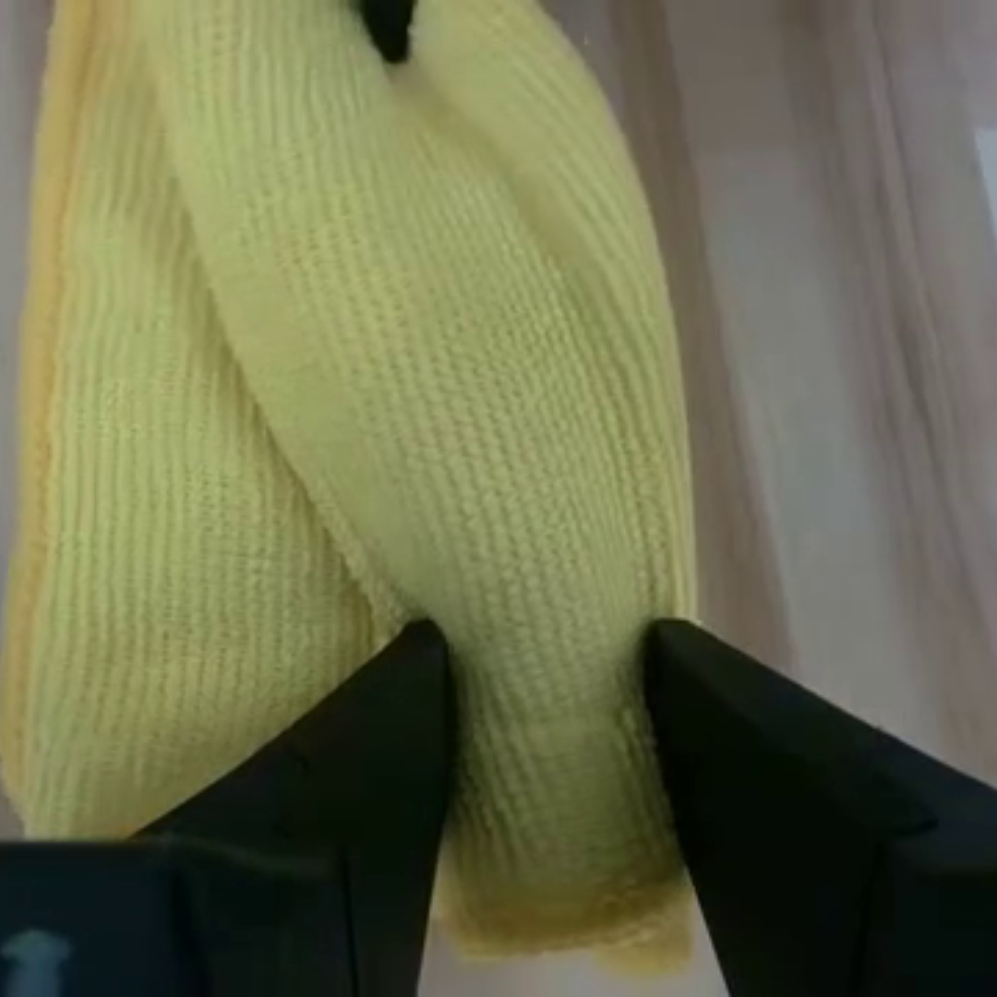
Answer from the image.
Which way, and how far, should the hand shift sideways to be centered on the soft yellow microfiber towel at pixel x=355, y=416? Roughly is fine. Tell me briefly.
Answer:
Maybe 2 centimeters to the left.
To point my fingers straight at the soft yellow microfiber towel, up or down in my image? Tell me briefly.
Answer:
Up, as the camera sees it.
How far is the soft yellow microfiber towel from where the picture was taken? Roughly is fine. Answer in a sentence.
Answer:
It's roughly 10 centimeters from the lens.
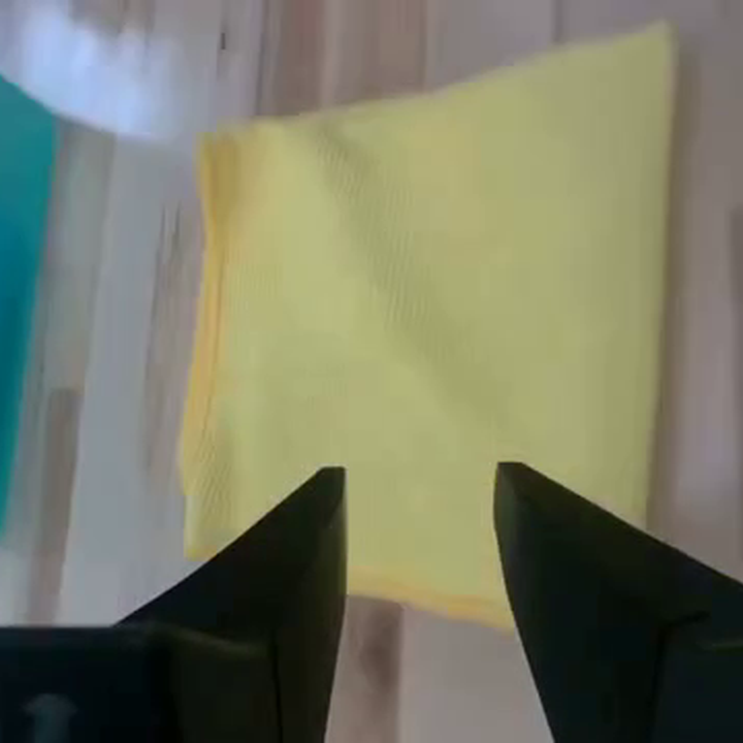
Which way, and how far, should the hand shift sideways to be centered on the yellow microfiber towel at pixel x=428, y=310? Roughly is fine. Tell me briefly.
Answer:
Maybe 1 centimeter to the right.
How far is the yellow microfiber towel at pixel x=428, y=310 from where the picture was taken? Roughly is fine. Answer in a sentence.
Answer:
It's roughly 19 centimeters from the lens.
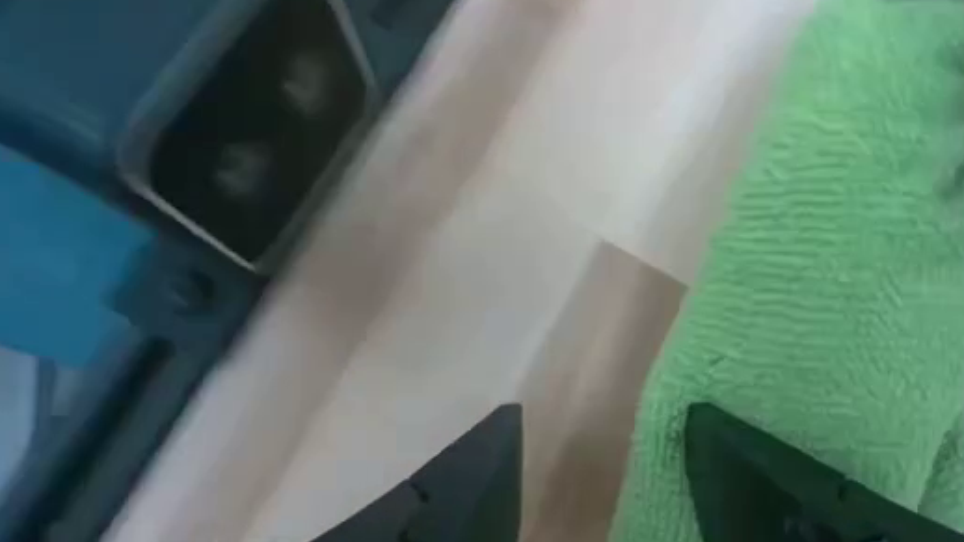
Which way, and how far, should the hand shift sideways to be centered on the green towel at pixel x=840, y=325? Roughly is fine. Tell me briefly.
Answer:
Maybe 4 centimeters to the right.
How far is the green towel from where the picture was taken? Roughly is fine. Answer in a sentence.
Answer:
It's roughly 11 centimeters from the lens.
